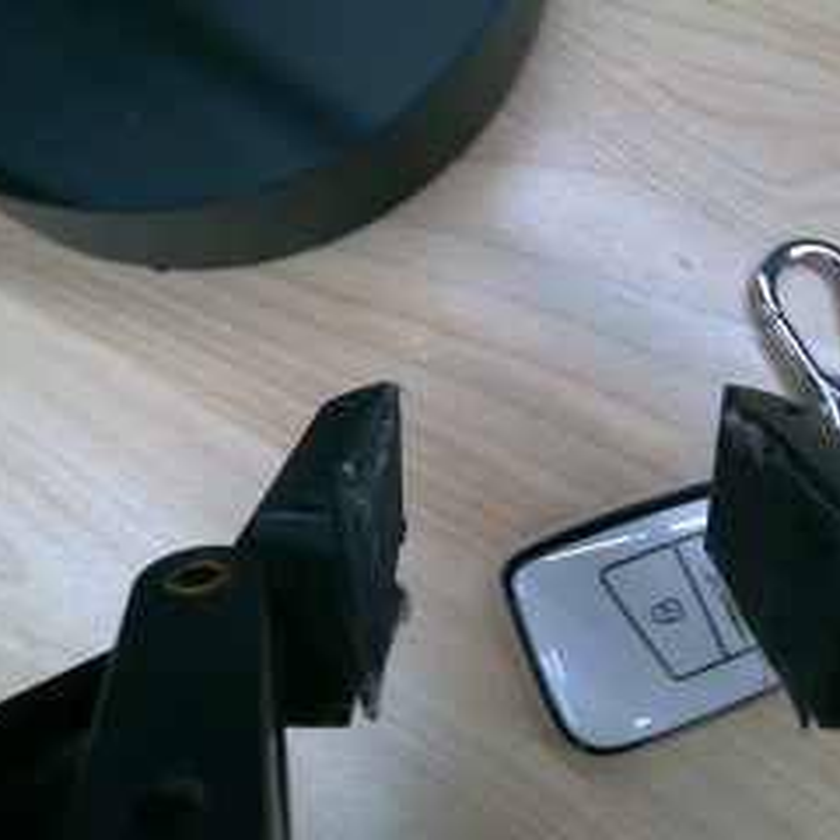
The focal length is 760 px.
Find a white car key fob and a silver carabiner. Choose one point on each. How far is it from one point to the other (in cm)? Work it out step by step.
White car key fob: pixel (621, 638), depth ≈ 13.5 cm
Silver carabiner: pixel (813, 323), depth ≈ 15.5 cm
Difference in the image plane ≈ 7.2 cm
Depth difference = 15.5 − 13.5 = 2.0 cm
Straight-line distance = √(difference in the image plane² + depth difference²) = √(7.2² + 2.0²) = 7.5 cm
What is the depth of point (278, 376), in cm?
15.6
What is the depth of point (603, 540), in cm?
13.9
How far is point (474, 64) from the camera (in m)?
0.136
